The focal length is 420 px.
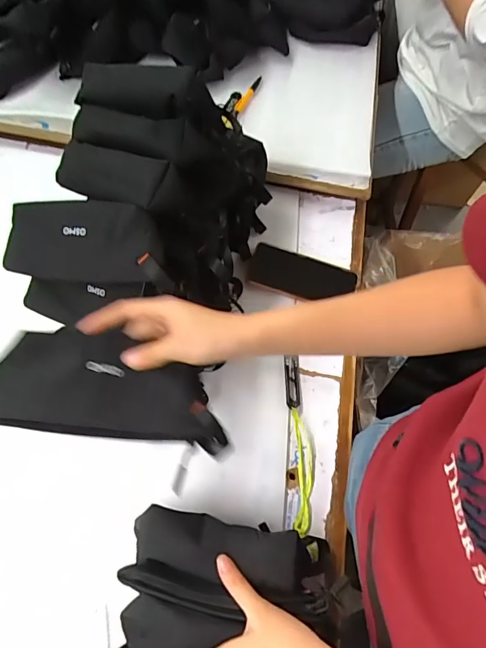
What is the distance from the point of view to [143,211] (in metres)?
0.430

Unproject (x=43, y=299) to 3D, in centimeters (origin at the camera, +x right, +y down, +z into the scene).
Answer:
(-23.7, -2.9, 49.5)

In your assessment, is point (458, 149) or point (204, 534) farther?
point (458, 149)

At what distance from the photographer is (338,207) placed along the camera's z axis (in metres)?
0.722

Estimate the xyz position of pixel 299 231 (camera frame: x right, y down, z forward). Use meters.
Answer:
(0.092, -0.151, 0.680)

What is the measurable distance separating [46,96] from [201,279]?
50.0cm

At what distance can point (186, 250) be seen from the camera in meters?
0.488

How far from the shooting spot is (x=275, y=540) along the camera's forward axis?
0.412 m

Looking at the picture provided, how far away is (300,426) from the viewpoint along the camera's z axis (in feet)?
1.781

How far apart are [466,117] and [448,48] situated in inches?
5.58

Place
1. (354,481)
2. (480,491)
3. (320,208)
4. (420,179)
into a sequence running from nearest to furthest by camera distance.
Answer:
(480,491) → (354,481) → (320,208) → (420,179)

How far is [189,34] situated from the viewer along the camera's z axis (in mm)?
694

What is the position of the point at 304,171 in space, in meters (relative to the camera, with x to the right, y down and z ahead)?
(0.101, -0.250, 0.681)

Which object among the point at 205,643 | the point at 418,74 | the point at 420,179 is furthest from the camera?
the point at 420,179

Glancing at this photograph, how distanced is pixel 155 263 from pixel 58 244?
113 mm

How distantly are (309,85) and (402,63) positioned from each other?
8.97 inches

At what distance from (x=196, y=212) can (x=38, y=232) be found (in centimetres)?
17.6

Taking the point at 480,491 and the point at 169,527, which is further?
the point at 169,527

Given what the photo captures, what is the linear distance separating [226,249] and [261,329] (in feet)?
0.707

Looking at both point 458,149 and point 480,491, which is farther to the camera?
point 458,149

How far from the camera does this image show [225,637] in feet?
1.180

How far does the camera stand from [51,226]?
45.4cm

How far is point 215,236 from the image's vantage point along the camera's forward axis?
532mm
